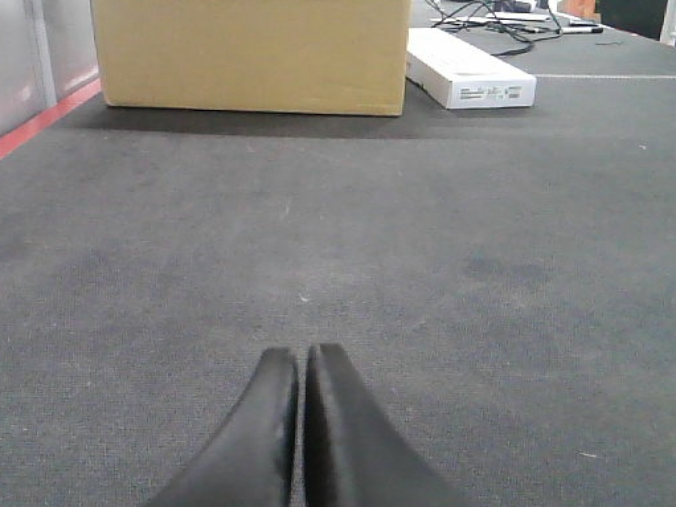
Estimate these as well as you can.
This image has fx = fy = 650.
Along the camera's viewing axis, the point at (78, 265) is 52.0 cm out.
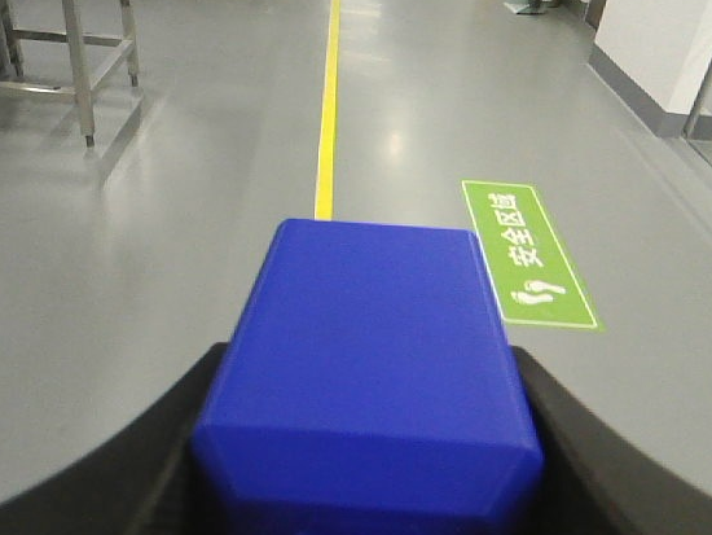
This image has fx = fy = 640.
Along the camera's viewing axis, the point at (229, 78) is 281.4 cm out.
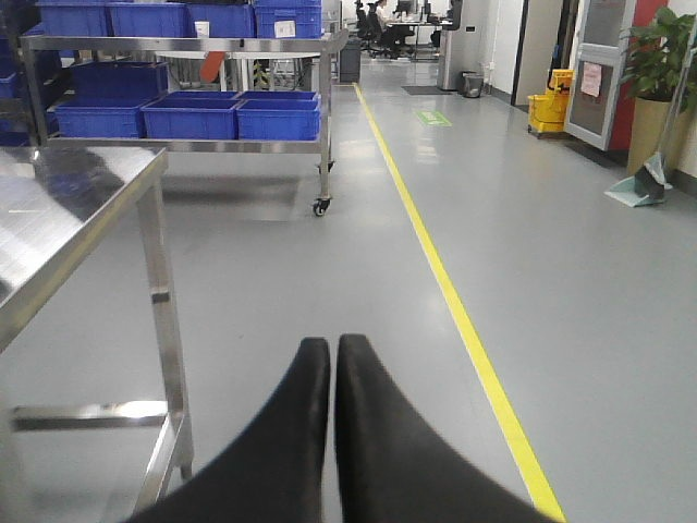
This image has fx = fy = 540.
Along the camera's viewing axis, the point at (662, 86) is 316.7 cm out.
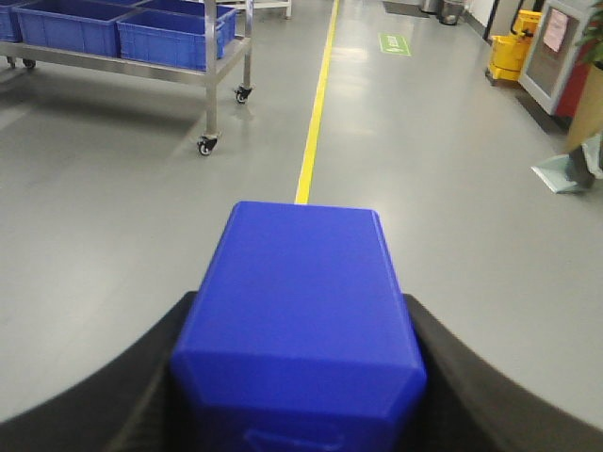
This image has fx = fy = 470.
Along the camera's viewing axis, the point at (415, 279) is 167.0 cm out.
